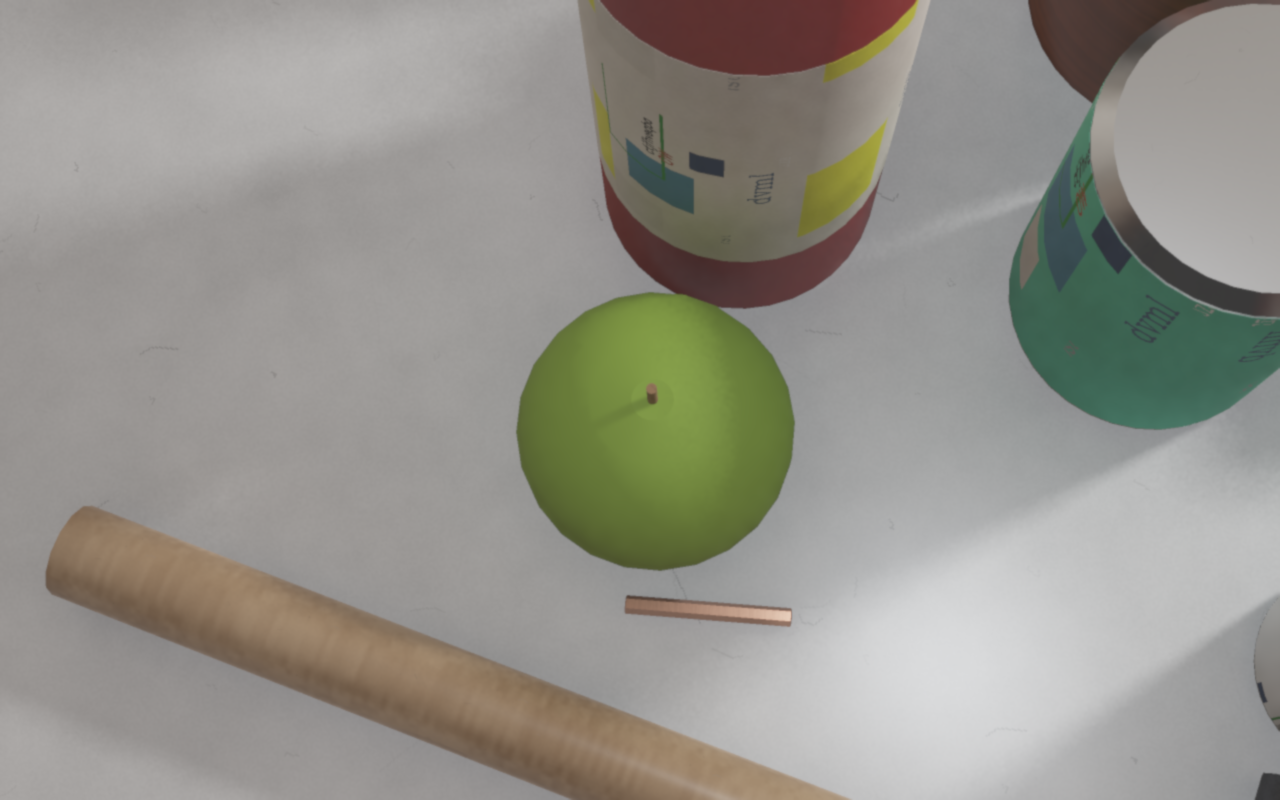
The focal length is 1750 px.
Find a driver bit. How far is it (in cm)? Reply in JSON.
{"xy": [708, 610], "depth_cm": 45.6}
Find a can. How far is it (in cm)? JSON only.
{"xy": [1164, 228], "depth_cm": 36.7}
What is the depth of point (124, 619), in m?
0.447
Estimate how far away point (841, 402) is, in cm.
47.3
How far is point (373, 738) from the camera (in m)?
0.455
